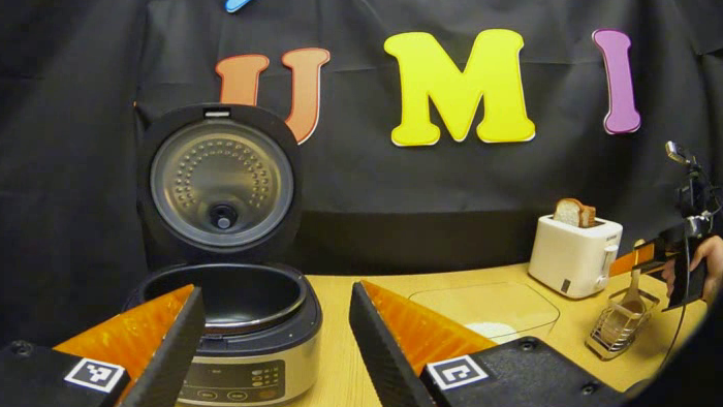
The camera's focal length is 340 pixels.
<question>Camera distance of the rice cooker at [244, 334]? A rough figure will do. Reply in plain English.</question>
<answer>From the lens, the rice cooker at [244, 334] is about 262mm away.</answer>
<question>how far the rice cooker at [244, 334] from the point at [192, 147]
A rough figure will do. Reply in plain English.</question>
<answer>The distance of the rice cooker at [244, 334] from the point at [192, 147] is about 257mm.</answer>
<question>How far from the camera would you say the point at [406, 124] is? A rough figure will do. Reply in plain English.</question>
<answer>The distance from the camera to the point at [406, 124] is 689mm.</answer>
